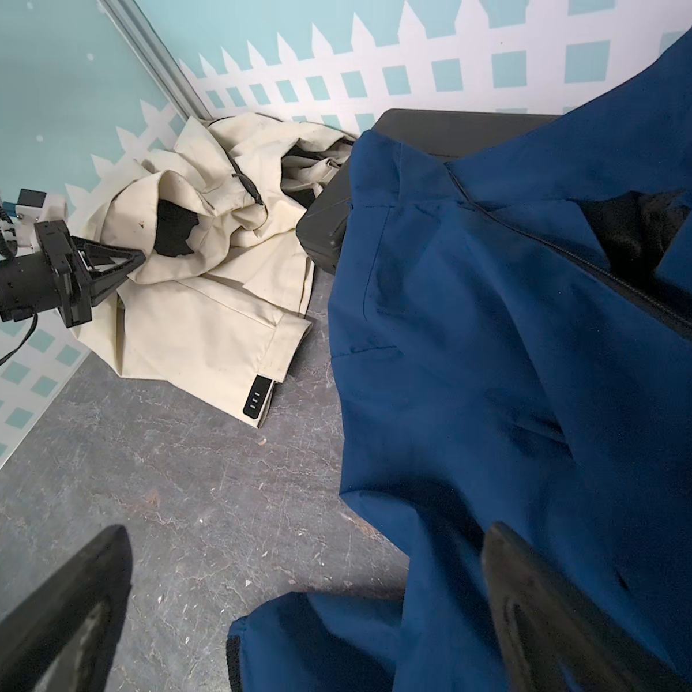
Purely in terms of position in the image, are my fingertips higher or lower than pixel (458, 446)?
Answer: Lower
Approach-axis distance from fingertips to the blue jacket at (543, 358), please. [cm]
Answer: 9.3 cm
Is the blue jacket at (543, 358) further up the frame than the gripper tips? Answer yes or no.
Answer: Yes
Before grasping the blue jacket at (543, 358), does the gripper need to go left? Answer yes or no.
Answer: No
